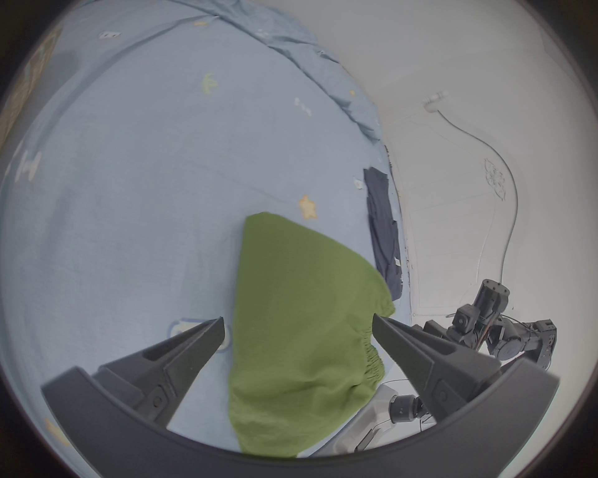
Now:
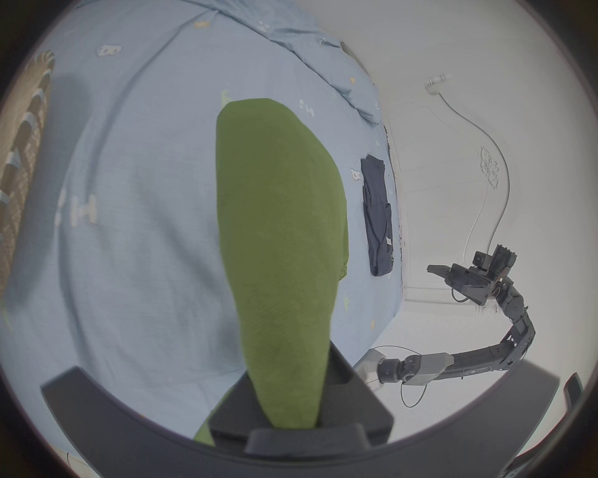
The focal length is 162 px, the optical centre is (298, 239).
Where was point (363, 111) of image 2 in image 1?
[364, 125]
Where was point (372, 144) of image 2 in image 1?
[374, 159]
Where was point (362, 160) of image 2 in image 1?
[364, 170]
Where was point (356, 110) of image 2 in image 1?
[356, 124]
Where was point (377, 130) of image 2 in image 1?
[378, 147]
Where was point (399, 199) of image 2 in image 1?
[404, 218]
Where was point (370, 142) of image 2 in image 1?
[372, 157]
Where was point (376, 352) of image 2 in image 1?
[386, 389]
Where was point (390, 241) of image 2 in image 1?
[398, 262]
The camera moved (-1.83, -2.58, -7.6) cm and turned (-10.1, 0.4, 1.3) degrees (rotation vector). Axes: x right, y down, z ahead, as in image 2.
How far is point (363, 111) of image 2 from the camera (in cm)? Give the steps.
Same point in image 1: (364, 125)
Lens distortion: too large to triangulate
Estimated depth ≈ 54.0 cm
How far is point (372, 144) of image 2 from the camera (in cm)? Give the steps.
Same point in image 1: (374, 159)
Lens distortion: too large to triangulate
Estimated depth ≈ 60.7 cm
